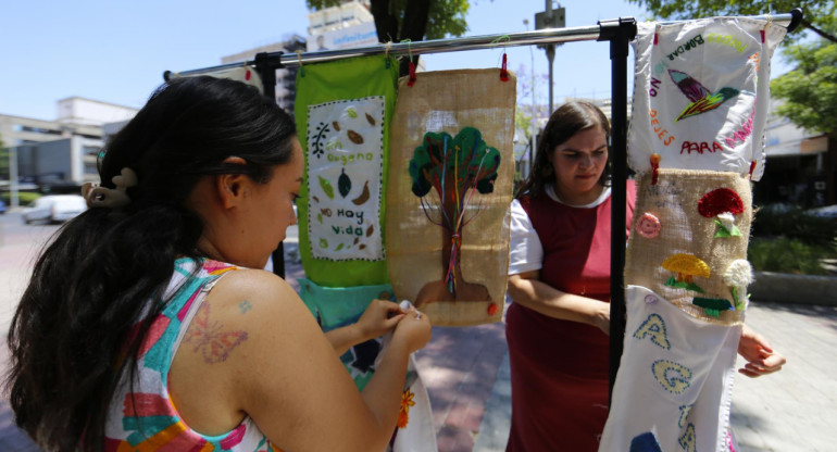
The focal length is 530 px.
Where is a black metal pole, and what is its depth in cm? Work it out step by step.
Pixel: (619, 174)
Endpoints: (612, 392), (619, 21)
Size in pixels = √((619 − 612)² + (392 − 21)²) = 371 px
True size ≈ 68.1 cm
Distance from the camera = focal length × true size / size in pixels = 530 × 68.1 / 371 = 97.3 cm
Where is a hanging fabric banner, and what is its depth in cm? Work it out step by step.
Pixel: (451, 195)
Endpoints: (447, 325), (456, 71)
Size in pixels = √((456 − 447)² + (325 − 71)²) = 254 px
True size ≈ 54.5 cm
Distance from the camera = focal length × true size / size in pixels = 530 × 54.5 / 254 = 113.7 cm
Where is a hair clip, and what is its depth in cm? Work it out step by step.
Pixel: (111, 193)
Endpoints: (87, 201), (137, 179)
Size in pixels = √((137 − 87)² + (201 − 179)²) = 55 px
True size ≈ 7.2 cm
Distance from the camera = focal length × true size / size in pixels = 530 × 7.2 / 55 = 69.4 cm
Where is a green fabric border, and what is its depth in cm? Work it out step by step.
Pixel: (332, 90)
Endpoints: (338, 286), (347, 60)
Size in pixels = √((347 − 338)² + (286 − 60)²) = 226 px
True size ≈ 52.3 cm
Distance from the camera = focal length × true size / size in pixels = 530 × 52.3 / 226 = 122.7 cm
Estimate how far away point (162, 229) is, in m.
0.662
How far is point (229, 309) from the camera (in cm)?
63.2
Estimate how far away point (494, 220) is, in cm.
111.1
